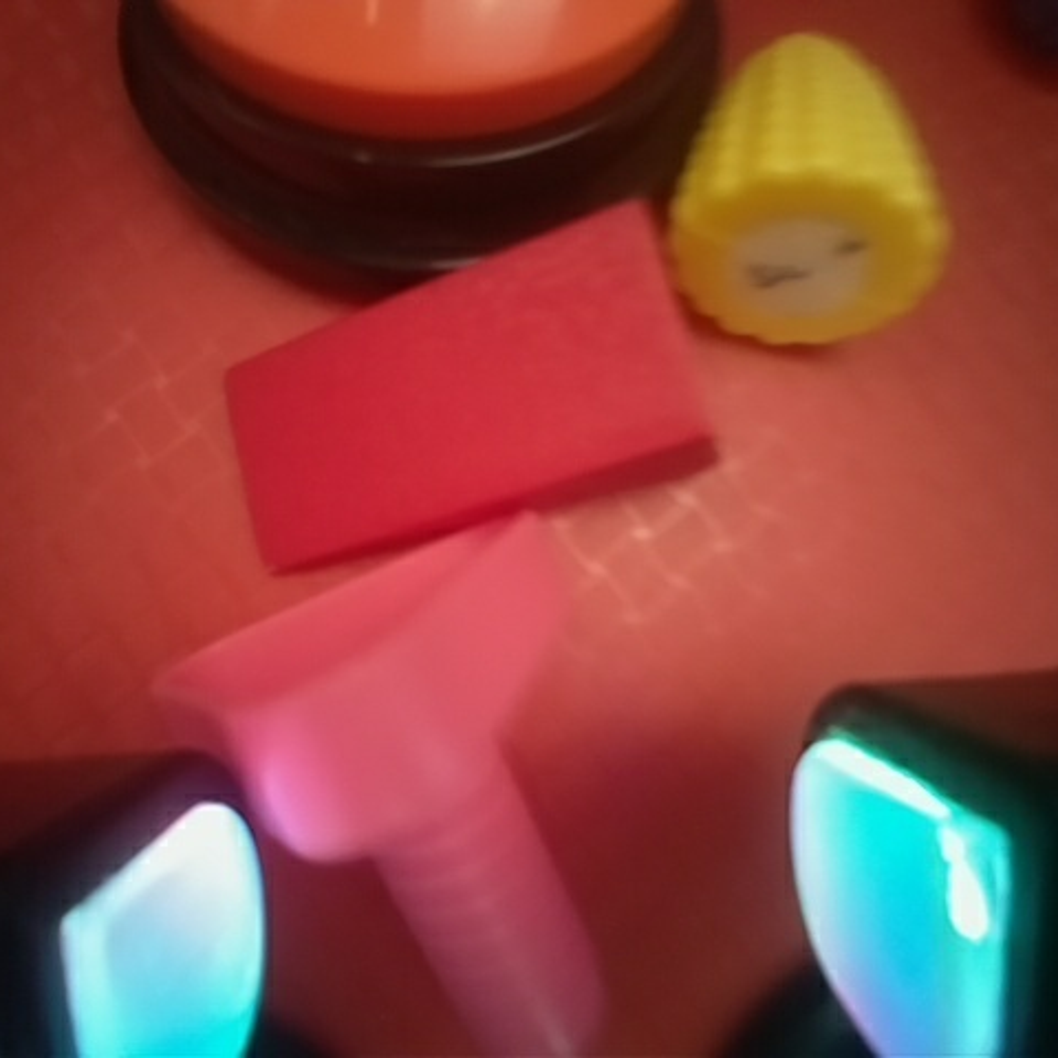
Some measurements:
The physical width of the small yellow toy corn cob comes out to 3.3 centimeters.
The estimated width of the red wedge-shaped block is 3.0 centimeters.
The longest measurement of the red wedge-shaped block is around 5.8 centimeters.
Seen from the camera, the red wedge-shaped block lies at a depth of 8.8 centimeters.
